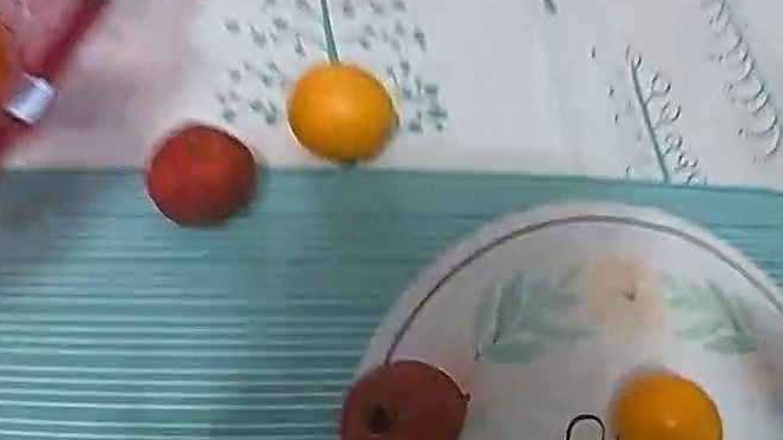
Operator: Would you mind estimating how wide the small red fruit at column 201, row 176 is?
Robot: The width across the small red fruit at column 201, row 176 works out to 3.4 centimetres.
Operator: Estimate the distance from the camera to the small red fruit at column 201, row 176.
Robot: The range from the camera to the small red fruit at column 201, row 176 is 21.5 centimetres.
